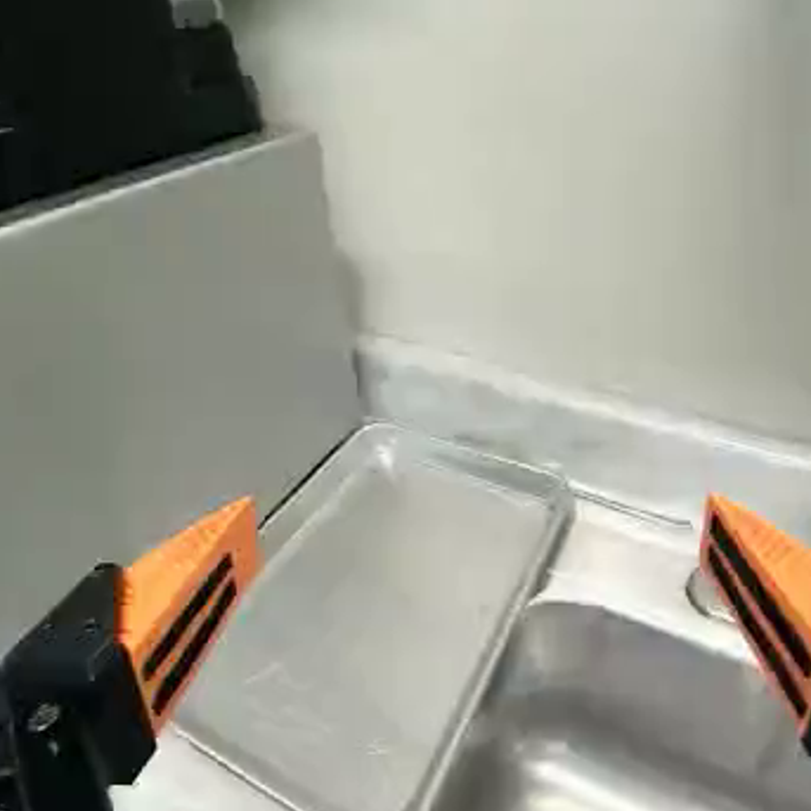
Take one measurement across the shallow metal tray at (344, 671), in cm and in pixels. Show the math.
Actual size ≈ 31.2 cm
Opposite edges: (282, 801), (453, 445)
Apparent size = sqrt((453 - 282)^2 + (801 - 445)^2) = 395 px
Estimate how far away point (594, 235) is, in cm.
44.8
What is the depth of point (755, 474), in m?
0.473
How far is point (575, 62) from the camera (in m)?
0.387
